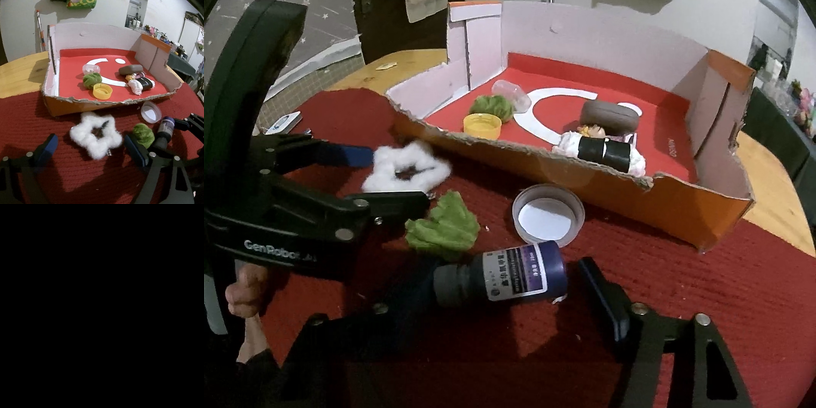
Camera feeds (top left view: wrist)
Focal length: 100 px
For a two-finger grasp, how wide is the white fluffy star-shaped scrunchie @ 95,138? 5.7 cm
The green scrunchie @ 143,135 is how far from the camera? 10.5 cm
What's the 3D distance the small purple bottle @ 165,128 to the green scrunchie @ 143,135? 4.4 cm
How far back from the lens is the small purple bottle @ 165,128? 10.9 cm
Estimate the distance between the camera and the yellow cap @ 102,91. 15.8 cm
